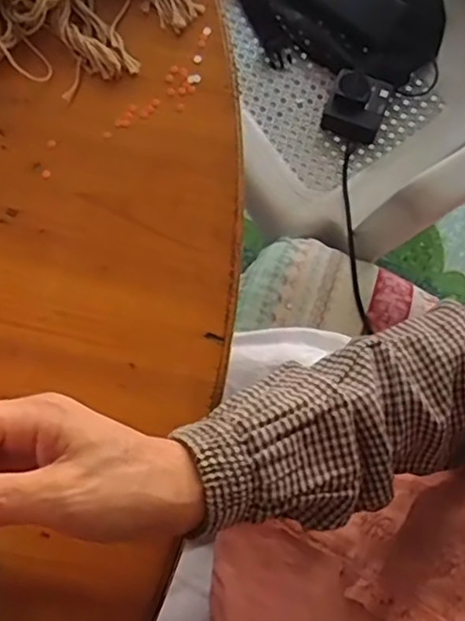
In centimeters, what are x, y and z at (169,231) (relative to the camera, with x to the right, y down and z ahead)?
(-4.0, -5.0, 38.9)

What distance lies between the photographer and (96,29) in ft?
1.334

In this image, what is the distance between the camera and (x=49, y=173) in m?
0.398

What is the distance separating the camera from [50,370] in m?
0.376

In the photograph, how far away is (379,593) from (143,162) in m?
0.311

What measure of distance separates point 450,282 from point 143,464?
989 mm

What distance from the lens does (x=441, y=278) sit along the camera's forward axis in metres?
1.146

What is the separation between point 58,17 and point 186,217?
161mm

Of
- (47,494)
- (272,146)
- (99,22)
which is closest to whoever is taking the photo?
(47,494)

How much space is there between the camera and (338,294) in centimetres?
65.0

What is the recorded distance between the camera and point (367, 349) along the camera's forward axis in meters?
0.347

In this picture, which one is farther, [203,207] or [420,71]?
[420,71]

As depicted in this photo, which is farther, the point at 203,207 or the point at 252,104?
the point at 252,104

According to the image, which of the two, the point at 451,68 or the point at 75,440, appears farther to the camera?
the point at 451,68

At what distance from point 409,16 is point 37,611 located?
0.791 metres

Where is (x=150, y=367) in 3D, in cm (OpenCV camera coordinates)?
(-5.0, 3.5, 37.6)

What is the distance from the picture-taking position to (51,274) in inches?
15.29

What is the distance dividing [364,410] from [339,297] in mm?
342

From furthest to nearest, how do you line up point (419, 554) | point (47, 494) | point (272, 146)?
point (272, 146)
point (419, 554)
point (47, 494)

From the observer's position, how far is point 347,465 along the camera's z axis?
0.312m

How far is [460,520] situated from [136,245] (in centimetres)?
25.1

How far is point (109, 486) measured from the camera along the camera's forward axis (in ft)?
0.862

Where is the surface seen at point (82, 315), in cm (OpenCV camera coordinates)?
(-9.2, 0.3, 38.4)
